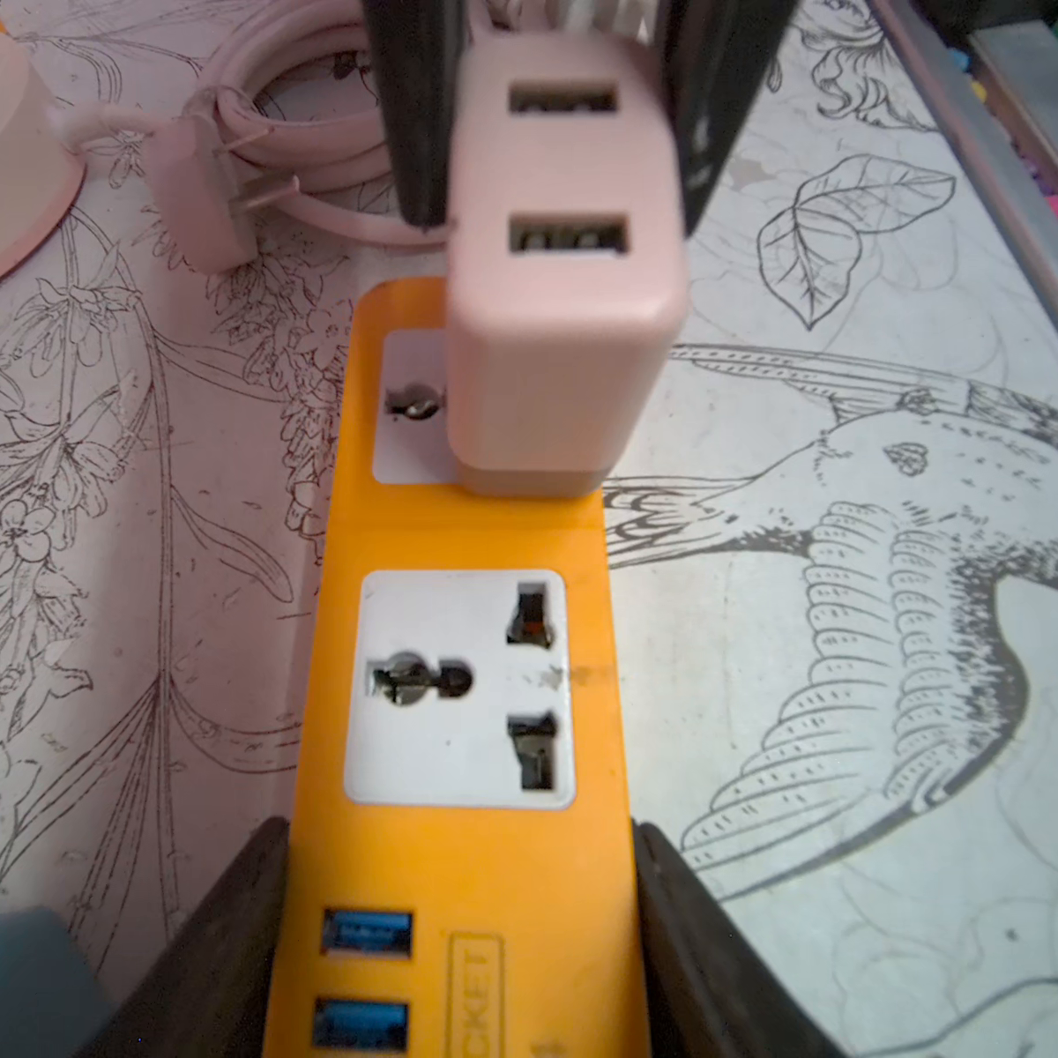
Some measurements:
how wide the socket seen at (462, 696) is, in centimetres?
about 3 centimetres
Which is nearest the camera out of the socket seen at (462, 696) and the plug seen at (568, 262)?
the plug
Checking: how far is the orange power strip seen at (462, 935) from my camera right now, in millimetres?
about 76 millimetres
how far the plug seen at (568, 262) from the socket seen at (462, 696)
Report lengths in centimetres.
about 6 centimetres
